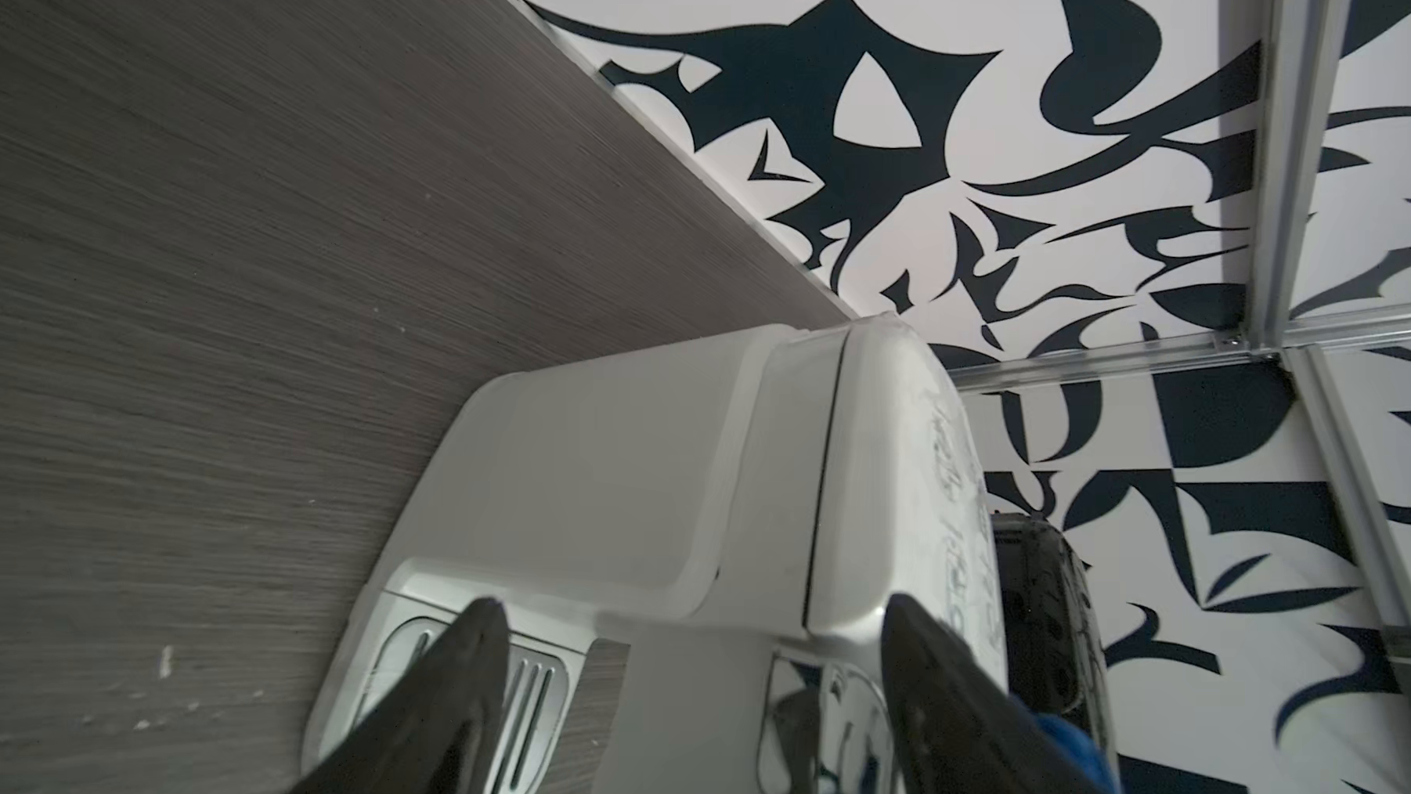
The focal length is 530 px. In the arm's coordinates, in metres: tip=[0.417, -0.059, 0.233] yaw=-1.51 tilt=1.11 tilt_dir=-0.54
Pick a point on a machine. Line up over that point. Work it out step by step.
Machine: pixel (648, 489)
Going straight down, the gripper lands at: (314, 583)
Offset right in the picture ≈ 0.041 m
Offset up in the picture ≈ 0.029 m
Picture right, in the arm's axes = (cos(yaw), sin(yaw)) = (cos(-1.51), sin(-1.51)) = (0.061, -0.998)
Picture up, in the arm's axes = (-sin(yaw), cos(yaw)) = (0.998, 0.061)
Move = offset right × picture right + offset up × picture up = 0.041 × (0.061, -0.998) + 0.029 × (0.998, 0.061) = (0.031, -0.039) m
Target = tip + move = (0.417, -0.059) + (0.031, -0.039) = (0.448, -0.098) m
Length of the move = √(0.031² + (-0.039)²) = 0.050 m
Lined up to begin with (within 0.02 m)? 0.050 ≥ 0.02, so no
